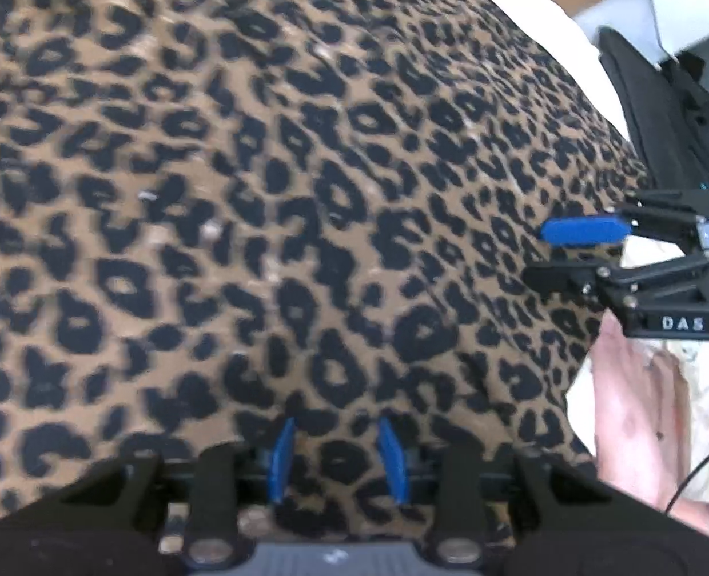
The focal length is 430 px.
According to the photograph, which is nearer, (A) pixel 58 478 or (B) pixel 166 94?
(A) pixel 58 478

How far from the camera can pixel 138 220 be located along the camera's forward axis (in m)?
0.15

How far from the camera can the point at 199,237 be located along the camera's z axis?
0.532ft

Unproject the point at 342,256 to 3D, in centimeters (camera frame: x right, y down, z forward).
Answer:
(-0.5, -1.4, 18.8)

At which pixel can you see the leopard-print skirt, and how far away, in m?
(224, 197), 0.170 m

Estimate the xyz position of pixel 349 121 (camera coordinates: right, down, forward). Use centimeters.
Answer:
(-0.2, -8.7, 20.9)

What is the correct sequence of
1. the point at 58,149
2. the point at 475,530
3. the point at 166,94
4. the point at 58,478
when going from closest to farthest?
the point at 475,530 → the point at 58,478 → the point at 58,149 → the point at 166,94

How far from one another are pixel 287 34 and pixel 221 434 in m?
0.20

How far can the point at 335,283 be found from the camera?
18.4cm

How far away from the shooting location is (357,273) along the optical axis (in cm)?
18.9

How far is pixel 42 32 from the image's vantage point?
13.2cm

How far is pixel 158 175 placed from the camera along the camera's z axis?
0.16 meters

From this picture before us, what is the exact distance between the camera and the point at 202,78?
0.580 feet

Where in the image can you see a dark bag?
(683,111)

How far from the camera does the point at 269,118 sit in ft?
0.62

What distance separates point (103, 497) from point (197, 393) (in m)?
0.08

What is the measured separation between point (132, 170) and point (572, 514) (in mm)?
184

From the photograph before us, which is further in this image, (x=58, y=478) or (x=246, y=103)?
(x=246, y=103)

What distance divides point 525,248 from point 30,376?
271 millimetres
